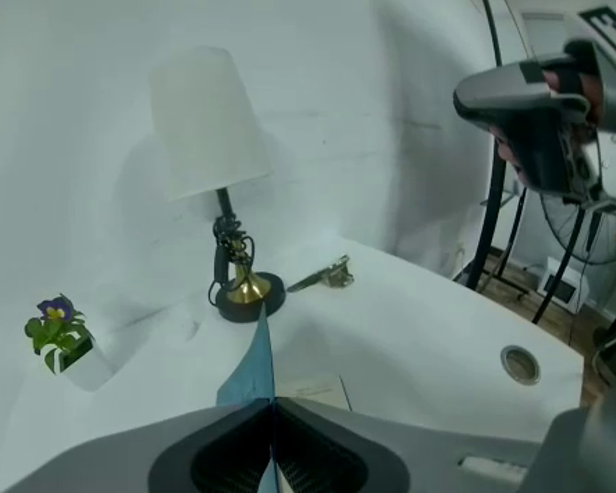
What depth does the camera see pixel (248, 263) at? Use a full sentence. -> The estimated depth of pixel (248, 263) from the camera is 13.5 in.
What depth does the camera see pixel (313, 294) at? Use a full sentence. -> The estimated depth of pixel (313, 294) from the camera is 14.8 in.
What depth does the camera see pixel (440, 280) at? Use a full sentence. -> The estimated depth of pixel (440, 280) from the camera is 15.2 in.
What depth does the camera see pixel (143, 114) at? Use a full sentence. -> The estimated depth of pixel (143, 114) from the camera is 11.0 in.
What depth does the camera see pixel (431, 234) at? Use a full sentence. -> The estimated depth of pixel (431, 234) from the camera is 39.8 in.
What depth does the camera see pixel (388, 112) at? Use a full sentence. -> The estimated depth of pixel (388, 112) from the camera is 24.7 in.
